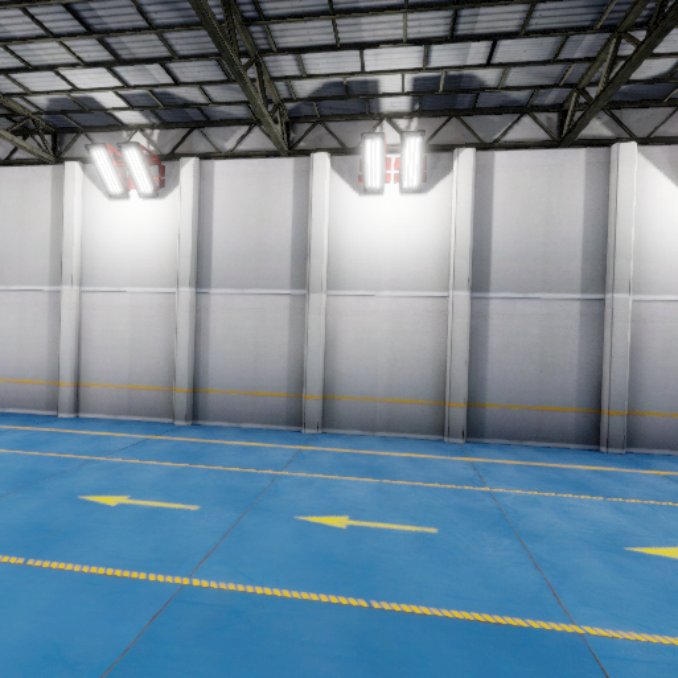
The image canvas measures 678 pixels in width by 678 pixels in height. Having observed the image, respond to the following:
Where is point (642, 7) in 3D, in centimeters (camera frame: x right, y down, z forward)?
(560, -611, 797)

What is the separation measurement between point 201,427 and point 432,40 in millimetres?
11286

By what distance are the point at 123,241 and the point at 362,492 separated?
10746 mm

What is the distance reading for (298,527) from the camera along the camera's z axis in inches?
236

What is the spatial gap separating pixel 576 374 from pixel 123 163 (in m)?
14.5

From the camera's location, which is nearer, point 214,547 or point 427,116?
point 214,547

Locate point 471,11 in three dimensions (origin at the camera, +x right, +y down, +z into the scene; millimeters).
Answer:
(2565, -6374, 8358)

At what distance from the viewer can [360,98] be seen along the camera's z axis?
11283 millimetres

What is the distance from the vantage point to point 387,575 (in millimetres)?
4866

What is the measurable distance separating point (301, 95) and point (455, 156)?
444 cm

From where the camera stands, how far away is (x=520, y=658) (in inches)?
144

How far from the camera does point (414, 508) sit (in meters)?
6.89

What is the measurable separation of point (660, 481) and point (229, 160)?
13469mm

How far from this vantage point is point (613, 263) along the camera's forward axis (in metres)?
11.1

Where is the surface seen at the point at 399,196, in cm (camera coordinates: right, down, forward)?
(170, -402, 1201)

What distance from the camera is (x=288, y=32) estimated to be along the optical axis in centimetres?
902

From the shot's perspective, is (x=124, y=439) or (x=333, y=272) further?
(x=333, y=272)

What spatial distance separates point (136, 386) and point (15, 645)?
1016cm

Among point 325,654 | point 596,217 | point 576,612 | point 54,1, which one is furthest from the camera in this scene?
point 596,217

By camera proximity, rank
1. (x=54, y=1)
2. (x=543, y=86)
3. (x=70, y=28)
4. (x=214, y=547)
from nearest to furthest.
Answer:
1. (x=214, y=547)
2. (x=54, y=1)
3. (x=70, y=28)
4. (x=543, y=86)

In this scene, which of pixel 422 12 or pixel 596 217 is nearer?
pixel 422 12

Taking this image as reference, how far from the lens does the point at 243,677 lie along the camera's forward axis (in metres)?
3.31

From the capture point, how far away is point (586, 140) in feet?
37.3
